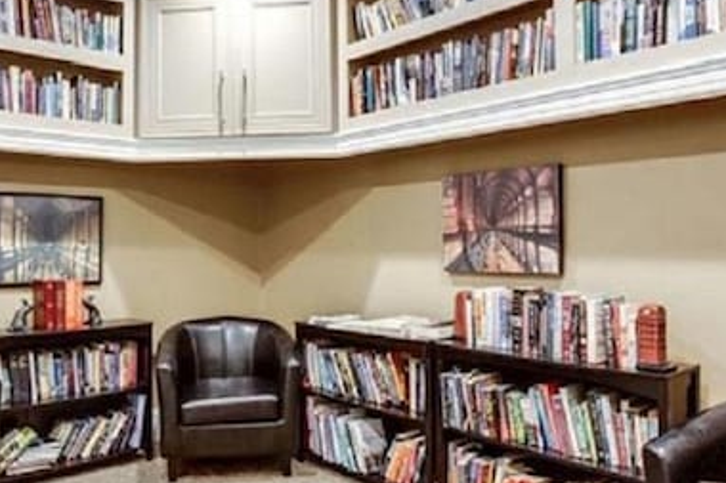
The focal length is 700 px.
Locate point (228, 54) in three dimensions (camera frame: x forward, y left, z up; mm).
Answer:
(3917, 771, 1069)

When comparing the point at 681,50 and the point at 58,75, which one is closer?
the point at 681,50

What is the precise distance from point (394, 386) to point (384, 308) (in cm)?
66

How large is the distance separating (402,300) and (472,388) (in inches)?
38.4

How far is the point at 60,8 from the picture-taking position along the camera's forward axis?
3760 mm

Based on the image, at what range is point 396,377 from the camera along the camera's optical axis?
3660 mm

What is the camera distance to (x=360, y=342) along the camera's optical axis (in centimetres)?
387

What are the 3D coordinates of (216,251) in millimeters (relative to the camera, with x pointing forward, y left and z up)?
(4872, 1037, -67)

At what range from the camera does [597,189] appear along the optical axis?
10.7ft

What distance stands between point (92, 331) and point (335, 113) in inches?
72.5

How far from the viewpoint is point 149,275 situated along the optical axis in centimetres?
453

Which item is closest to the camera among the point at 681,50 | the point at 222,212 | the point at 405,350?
the point at 681,50

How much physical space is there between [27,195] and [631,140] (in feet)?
10.6

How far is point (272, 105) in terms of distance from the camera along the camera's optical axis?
12.9 ft

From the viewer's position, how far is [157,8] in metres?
3.94

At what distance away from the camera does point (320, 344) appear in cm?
407

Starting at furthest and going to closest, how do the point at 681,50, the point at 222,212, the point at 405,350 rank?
the point at 222,212 → the point at 405,350 → the point at 681,50

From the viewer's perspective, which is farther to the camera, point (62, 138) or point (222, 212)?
point (222, 212)

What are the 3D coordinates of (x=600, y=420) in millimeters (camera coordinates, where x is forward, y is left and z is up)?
(2866, -916, -698)

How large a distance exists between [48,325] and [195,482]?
118 centimetres

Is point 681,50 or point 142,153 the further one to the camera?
point 142,153

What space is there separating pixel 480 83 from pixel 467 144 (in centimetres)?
46

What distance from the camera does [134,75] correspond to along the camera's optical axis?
13.0ft
